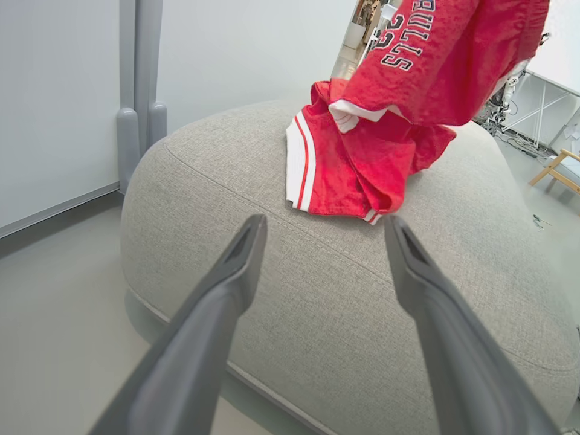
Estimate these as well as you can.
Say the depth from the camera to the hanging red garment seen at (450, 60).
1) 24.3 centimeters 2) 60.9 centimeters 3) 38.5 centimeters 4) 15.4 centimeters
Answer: 1) 24.3 centimeters
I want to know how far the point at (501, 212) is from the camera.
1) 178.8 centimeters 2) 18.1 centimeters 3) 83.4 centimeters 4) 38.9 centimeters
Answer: 4) 38.9 centimeters
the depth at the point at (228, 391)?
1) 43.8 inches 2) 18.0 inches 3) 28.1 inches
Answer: 2) 18.0 inches
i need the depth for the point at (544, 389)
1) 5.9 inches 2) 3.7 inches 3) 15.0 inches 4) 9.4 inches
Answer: 4) 9.4 inches
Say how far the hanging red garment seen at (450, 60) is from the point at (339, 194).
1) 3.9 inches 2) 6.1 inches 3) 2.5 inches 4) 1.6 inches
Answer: 2) 6.1 inches
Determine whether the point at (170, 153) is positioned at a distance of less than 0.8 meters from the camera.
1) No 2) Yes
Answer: 2) Yes
